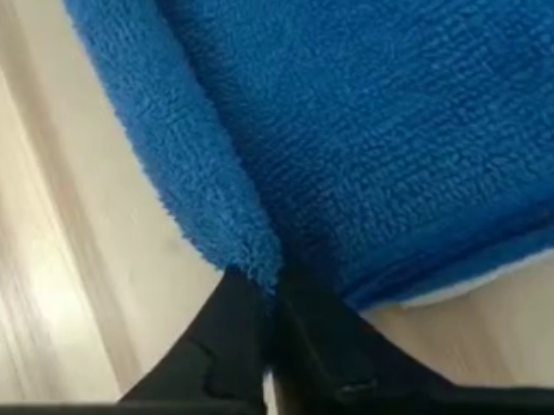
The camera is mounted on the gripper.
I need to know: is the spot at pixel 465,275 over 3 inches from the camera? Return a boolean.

true

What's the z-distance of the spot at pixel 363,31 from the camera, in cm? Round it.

It's roughly 11 centimeters from the lens.

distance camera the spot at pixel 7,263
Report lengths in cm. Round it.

Roughly 14 centimeters from the viewpoint.

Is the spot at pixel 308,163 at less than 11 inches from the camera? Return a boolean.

true

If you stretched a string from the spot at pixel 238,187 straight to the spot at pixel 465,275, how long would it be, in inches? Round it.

They're about 2 inches apart.

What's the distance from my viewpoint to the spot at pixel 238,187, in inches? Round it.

It's about 4 inches away.

